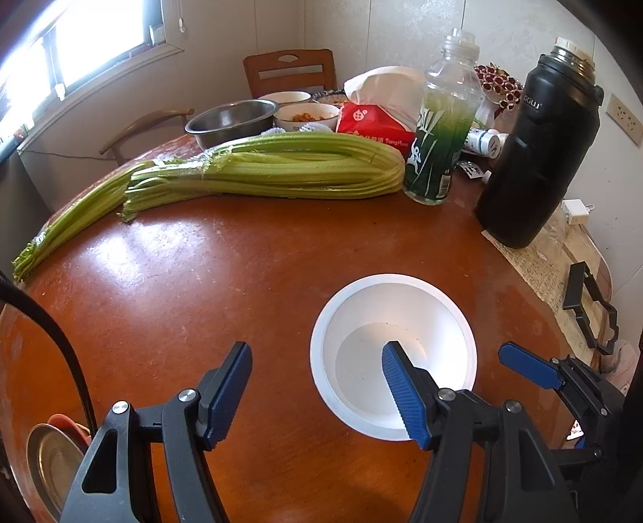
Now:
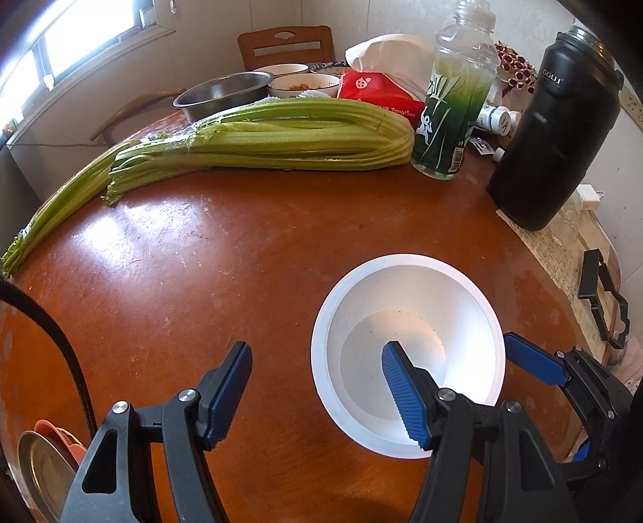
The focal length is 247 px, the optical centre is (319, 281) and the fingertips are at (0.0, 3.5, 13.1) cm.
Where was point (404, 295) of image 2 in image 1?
[391, 309]
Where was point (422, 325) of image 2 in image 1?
[407, 335]
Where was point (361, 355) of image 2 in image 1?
[353, 359]
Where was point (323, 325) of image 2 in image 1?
[319, 332]
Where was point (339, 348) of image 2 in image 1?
[334, 353]
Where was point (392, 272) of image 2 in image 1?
[380, 288]
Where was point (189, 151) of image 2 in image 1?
[203, 177]
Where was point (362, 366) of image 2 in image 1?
[354, 368]
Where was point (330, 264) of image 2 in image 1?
[328, 282]
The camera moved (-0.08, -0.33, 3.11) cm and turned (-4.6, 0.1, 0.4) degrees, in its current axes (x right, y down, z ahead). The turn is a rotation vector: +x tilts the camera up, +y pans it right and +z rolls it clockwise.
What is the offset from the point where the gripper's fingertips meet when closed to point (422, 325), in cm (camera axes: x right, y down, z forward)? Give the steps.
In image 1: (407, 335)
Lens distortion: too large to triangulate
Depth ≈ 16.0 cm
Right of the camera ≈ 7.2 cm
Down from the camera ≈ 3.1 cm
From the fingertips = (right, down, depth) - fingertips = (7.2, 3.1, 16.0) - (0.0, 3.5, 13.1) = (7.2, -0.4, 2.9) cm
Between the fingers? no
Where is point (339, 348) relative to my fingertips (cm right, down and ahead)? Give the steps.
In image 1: (334, 353)
Lens distortion: small
Corrected for the turn = (334, 353) rotated by (4.6, -0.1, -0.4) degrees = (334, 332)
Shift in y = 332 - 348 = -16 px
Pixels from centre = 332 - 281 = 51 px
Depth = (focal length × move down - pixels from centre × move ahead) / shift = (247 × (-0.33) - 51 × 3.11) / (-16) = (-81.51 - 158.61) / (-16) = -240.12 / (-16) = 15.0 cm
Right of the camera = (x - centre x) × depth / focal length = (339 - 319) × 15.0 / 247 = 1.2 cm
Down from the camera = (y - centre y) × depth / focal length = (348 - 281) × 15.0 / 247 = 4.1 cm
From the fingertips = (right, down, depth) - fingertips = (1.2, 4.1, 15.0) - (0.0, 3.5, 13.1) = (1.2, 0.6, 1.9) cm
Between the fingers? no
